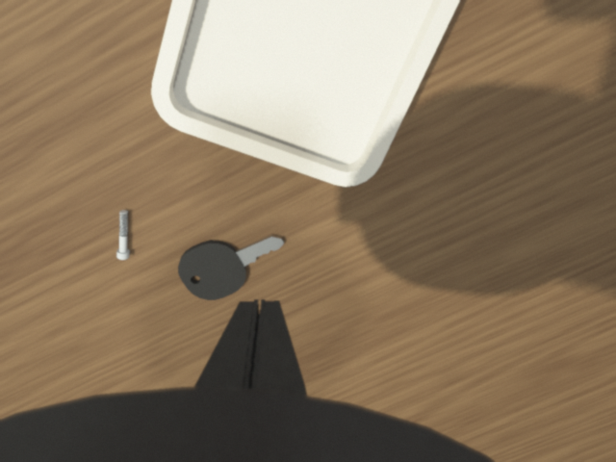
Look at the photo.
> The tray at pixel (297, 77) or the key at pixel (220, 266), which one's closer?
In the depth comparison of the key at pixel (220, 266) and the tray at pixel (297, 77), the closer one is the tray.
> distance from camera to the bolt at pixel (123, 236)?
The bolt at pixel (123, 236) is at a depth of 18.5 cm.
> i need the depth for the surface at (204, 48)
The camera is separated from the surface at (204, 48) by 15.7 cm.
